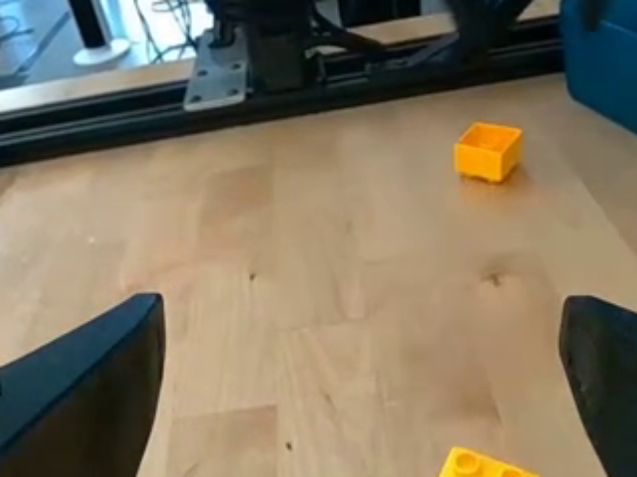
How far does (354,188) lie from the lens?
421mm

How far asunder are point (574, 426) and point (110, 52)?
3.374 metres

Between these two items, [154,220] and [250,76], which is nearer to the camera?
[154,220]

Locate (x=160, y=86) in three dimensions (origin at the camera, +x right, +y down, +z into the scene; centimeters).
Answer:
(-13.9, -13.4, 56.3)

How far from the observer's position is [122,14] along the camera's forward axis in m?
3.460

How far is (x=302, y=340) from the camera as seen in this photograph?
320mm

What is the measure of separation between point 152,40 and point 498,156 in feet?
10.665

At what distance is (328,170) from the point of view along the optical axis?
17.41 inches

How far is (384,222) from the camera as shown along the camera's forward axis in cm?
38.6

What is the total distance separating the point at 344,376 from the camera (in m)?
0.298

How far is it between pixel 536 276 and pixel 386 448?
4.92 inches

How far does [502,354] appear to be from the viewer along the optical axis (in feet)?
0.964

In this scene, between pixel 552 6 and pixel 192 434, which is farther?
pixel 552 6

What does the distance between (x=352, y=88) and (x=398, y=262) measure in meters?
0.200

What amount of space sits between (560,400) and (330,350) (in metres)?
0.104

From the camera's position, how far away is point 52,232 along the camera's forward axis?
434 millimetres

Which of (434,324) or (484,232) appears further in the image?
(484,232)

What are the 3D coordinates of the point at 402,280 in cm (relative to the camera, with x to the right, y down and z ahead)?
(4.4, 2.2, 34.3)

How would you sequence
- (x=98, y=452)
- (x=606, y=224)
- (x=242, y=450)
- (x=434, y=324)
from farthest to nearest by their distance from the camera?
(x=606, y=224)
(x=434, y=324)
(x=242, y=450)
(x=98, y=452)

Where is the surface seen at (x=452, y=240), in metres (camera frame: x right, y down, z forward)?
(0.074, 0.001, 0.363)

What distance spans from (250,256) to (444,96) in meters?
0.221

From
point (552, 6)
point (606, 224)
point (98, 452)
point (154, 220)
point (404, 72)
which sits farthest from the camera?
point (552, 6)

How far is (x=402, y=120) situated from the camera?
484 mm
